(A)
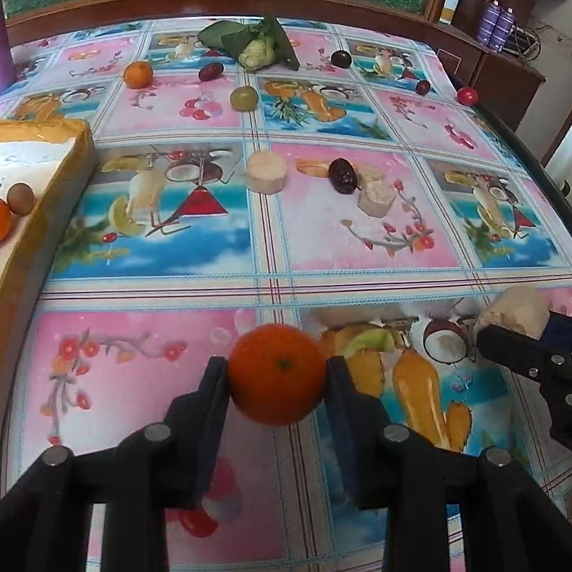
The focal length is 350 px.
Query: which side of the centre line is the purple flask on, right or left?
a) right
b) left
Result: a) right
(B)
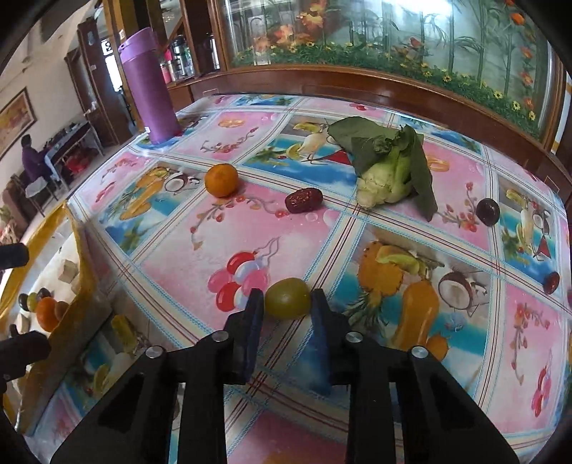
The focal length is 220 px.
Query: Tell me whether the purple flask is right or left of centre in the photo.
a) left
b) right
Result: a) left
